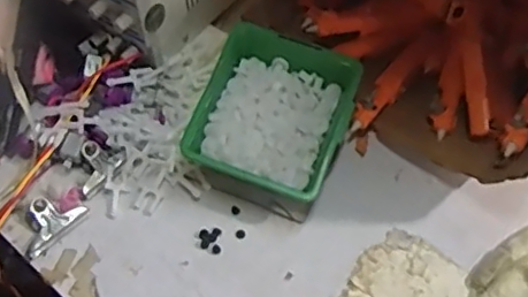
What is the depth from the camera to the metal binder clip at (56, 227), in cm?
52.1
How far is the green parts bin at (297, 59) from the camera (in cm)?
54.5
